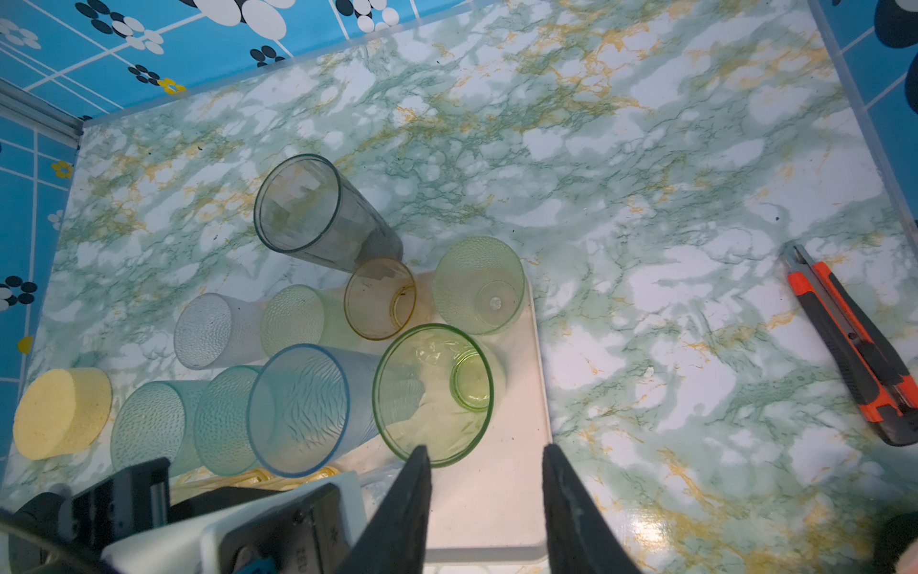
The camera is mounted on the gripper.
Q: How far away is the orange-and-black utility knife from the hand's fingertips in inches? Answer in JSON.
A: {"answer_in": 14.3}
